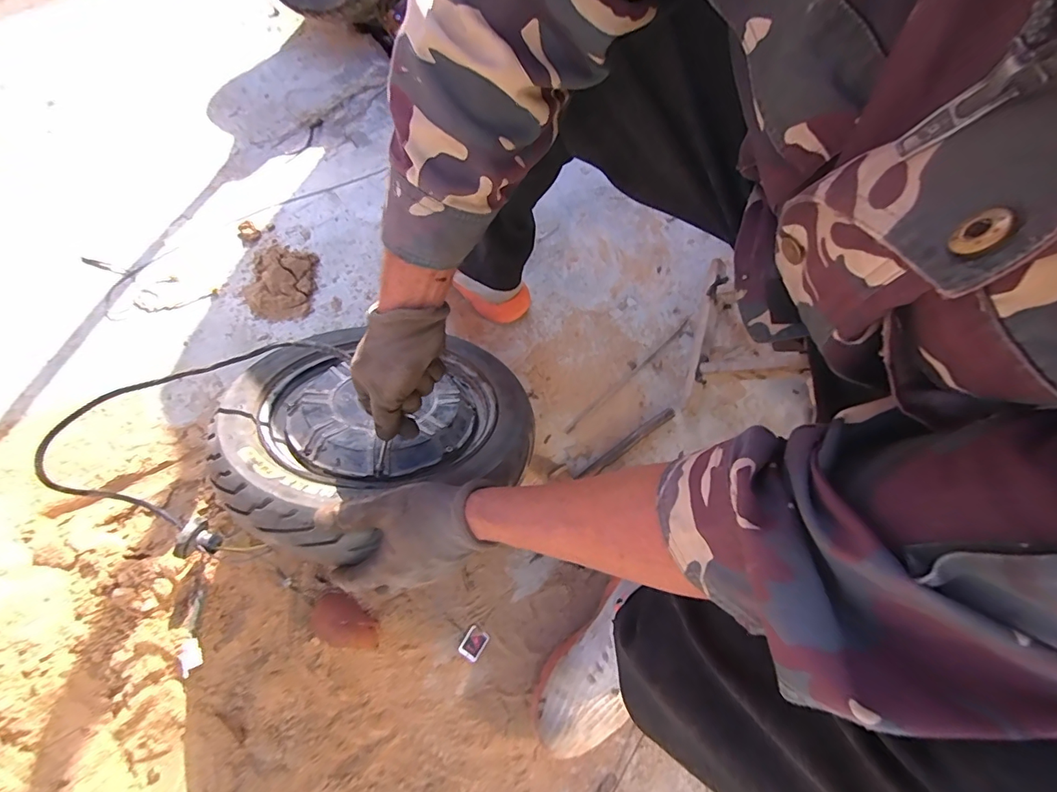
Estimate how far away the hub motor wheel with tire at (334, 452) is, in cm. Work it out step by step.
Endpoints: (208, 446), (534, 446)
Physical size ≈ 39.4 cm
Size in pixels = 534 - 208 = 326 px
Focal length ≈ 450 px
Depth = focal length × physical size / size in pixels = 450 × 39.4 / 326 = 54.4 cm
